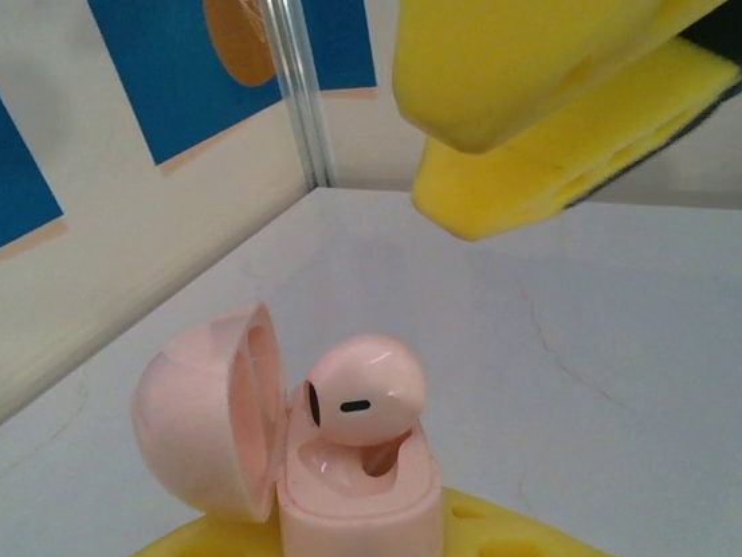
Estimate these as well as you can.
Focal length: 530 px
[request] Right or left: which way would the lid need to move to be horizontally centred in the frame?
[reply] right
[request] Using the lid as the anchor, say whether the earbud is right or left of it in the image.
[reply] right
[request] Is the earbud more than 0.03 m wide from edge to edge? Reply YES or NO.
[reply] NO
